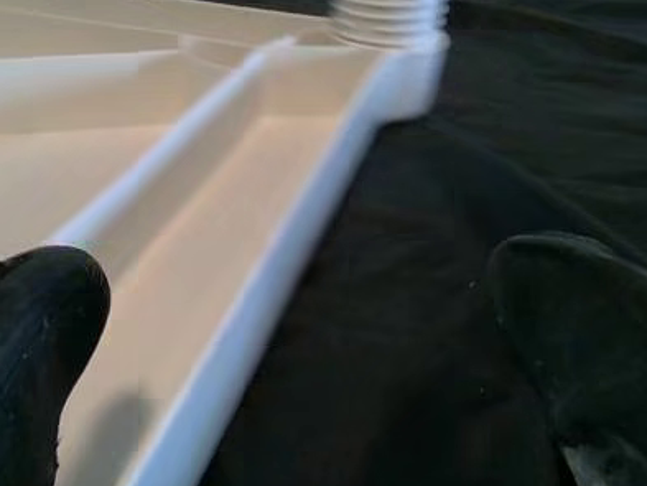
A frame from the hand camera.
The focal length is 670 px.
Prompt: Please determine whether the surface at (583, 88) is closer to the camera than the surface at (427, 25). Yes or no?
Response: no

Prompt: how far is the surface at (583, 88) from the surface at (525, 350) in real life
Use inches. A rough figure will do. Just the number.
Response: 11

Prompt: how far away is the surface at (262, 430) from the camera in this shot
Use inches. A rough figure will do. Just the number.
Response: 6

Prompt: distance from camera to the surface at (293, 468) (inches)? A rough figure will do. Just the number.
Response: 6

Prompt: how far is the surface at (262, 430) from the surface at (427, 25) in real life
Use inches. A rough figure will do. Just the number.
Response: 7

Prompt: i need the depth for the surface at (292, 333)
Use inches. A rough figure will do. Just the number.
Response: 7

